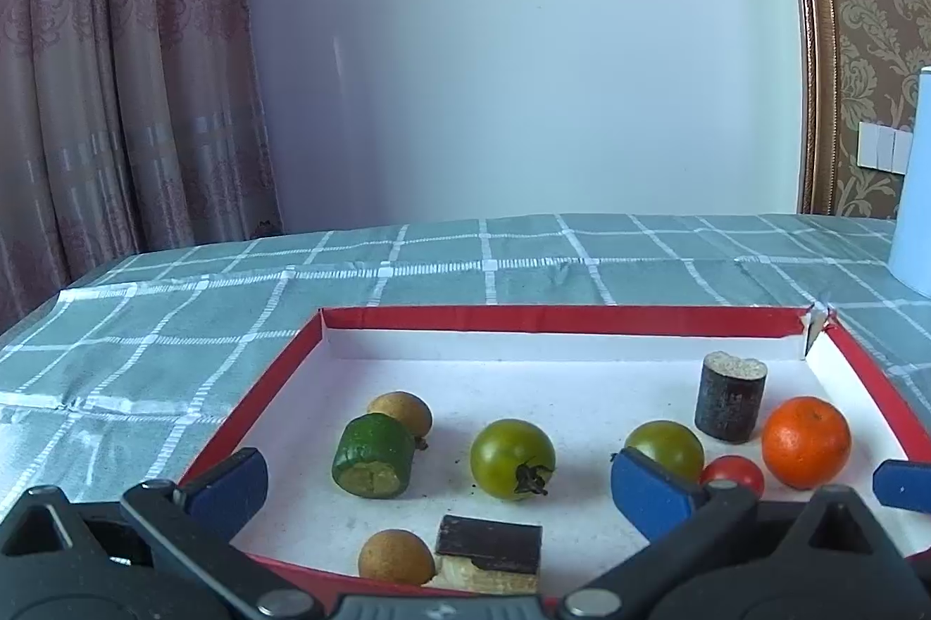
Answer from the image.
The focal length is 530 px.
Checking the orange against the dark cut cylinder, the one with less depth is the orange.
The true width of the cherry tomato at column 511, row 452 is 3.4 centimetres.
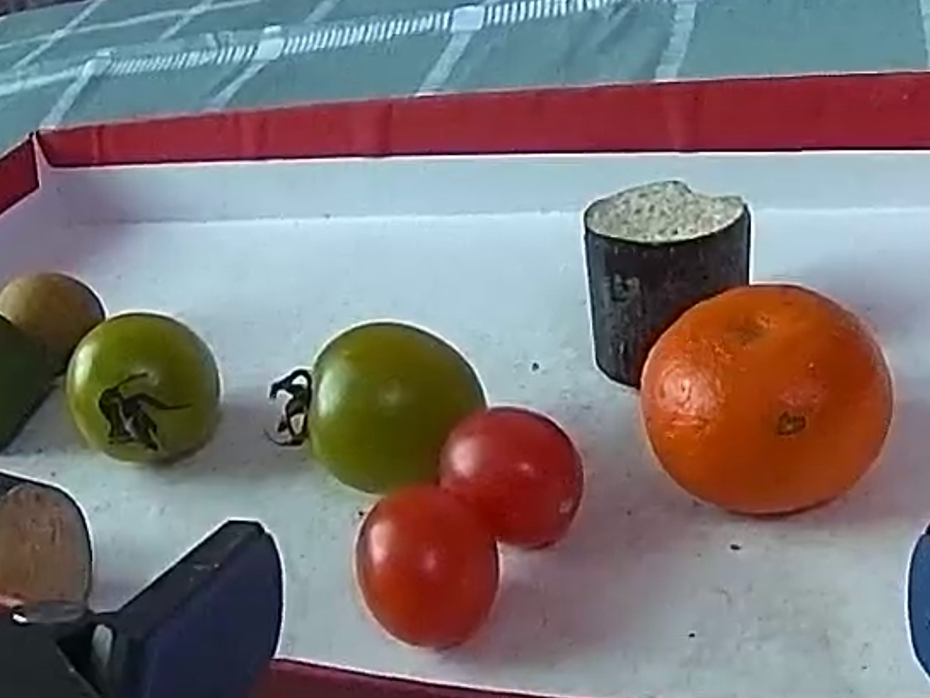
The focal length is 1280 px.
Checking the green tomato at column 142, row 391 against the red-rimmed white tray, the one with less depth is the red-rimmed white tray.
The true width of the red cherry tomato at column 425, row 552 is 2.4 centimetres.
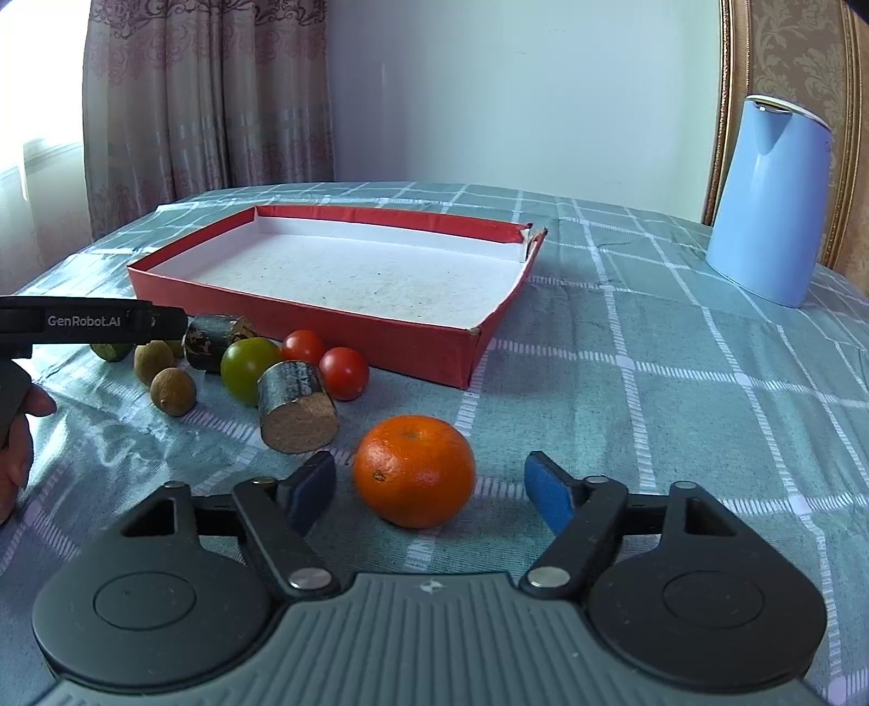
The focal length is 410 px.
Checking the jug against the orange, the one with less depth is the orange.
